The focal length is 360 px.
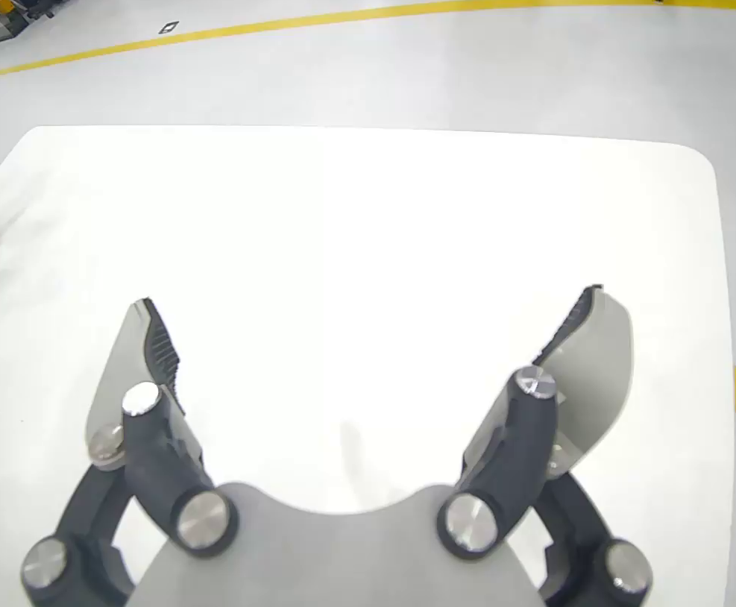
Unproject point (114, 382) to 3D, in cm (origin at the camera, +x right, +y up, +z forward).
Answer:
(-6.3, -2.0, 8.5)

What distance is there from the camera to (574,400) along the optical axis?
0.278 ft

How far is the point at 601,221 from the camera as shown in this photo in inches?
11.55

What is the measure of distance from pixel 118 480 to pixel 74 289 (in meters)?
0.439

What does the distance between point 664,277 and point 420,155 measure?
238mm

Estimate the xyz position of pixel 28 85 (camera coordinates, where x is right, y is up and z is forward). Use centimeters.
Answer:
(-227.9, 144.8, 200.9)

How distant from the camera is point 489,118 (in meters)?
1.145

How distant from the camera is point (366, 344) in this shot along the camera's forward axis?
0.300 m

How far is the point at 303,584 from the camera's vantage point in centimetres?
5.4

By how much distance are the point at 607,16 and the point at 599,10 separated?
0.052 metres

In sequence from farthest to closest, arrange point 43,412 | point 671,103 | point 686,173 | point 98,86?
point 98,86 > point 671,103 > point 43,412 > point 686,173

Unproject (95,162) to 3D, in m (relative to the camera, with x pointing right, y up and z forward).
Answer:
(-0.413, 0.210, 0.485)

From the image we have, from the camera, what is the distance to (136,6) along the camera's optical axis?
2.167 m

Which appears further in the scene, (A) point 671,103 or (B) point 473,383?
(A) point 671,103

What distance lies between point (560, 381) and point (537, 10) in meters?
1.849

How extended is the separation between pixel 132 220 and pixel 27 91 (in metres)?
2.803

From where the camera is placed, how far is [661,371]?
24.5 centimetres

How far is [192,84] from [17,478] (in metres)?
1.860

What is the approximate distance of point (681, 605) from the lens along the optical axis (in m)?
0.199

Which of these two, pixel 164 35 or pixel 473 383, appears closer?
pixel 473 383

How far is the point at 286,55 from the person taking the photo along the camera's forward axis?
5.039ft

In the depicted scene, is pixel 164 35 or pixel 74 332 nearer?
pixel 74 332

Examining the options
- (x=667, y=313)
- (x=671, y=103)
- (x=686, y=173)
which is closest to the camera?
(x=667, y=313)
